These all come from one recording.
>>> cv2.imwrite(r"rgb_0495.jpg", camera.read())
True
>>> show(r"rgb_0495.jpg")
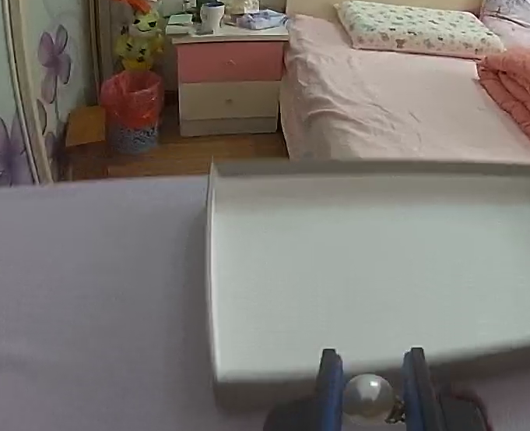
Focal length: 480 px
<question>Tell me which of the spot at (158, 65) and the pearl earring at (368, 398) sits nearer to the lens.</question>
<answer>pearl earring at (368, 398)</answer>
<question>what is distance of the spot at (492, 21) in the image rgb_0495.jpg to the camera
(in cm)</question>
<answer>194.3</answer>
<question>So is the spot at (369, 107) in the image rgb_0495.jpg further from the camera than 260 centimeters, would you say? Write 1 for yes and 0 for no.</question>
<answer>0</answer>
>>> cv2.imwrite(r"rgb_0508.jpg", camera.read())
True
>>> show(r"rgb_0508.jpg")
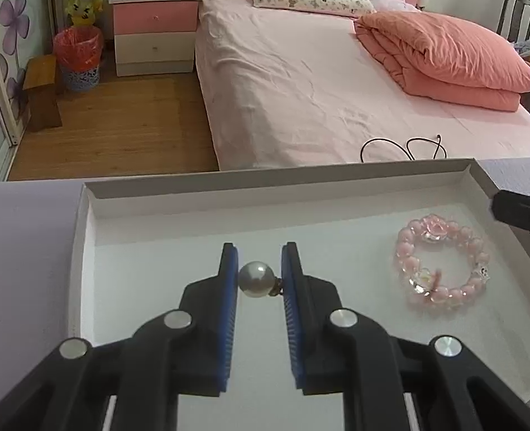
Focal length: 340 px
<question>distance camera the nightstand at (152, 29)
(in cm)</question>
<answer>146.8</answer>
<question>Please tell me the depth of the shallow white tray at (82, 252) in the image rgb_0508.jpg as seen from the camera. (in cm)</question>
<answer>17.2</answer>
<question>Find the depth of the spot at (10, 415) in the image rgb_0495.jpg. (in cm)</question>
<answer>24.0</answer>
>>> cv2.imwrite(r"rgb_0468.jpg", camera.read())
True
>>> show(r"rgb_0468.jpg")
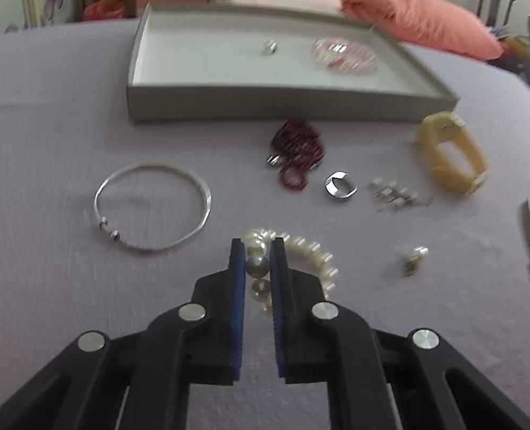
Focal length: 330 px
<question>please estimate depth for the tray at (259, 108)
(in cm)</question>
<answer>25.1</answer>
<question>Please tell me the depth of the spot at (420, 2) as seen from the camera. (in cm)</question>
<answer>111.2</answer>
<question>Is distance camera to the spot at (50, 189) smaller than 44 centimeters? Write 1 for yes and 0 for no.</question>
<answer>1</answer>
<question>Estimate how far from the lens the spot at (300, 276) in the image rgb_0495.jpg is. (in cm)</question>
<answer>33.3</answer>
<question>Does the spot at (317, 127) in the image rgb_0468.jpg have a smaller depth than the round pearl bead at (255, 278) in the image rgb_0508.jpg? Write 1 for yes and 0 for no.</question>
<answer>0</answer>
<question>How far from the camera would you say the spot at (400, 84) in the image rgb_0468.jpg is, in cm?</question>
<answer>35.4</answer>
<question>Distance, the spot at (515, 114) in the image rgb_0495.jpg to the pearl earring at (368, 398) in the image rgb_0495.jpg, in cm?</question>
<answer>148.1</answer>
